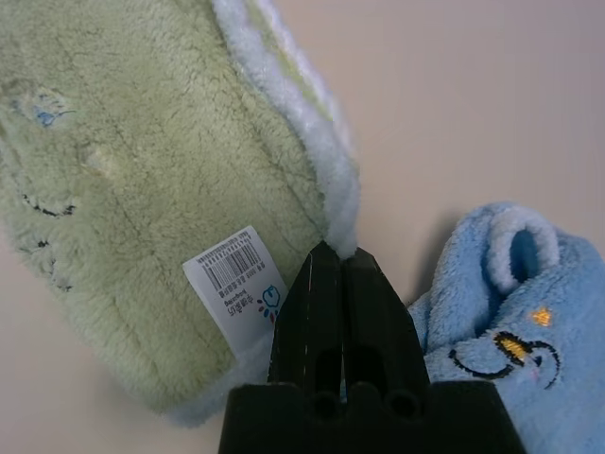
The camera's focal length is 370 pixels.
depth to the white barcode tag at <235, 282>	125 mm
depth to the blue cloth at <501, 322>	122 mm
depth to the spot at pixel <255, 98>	136 mm
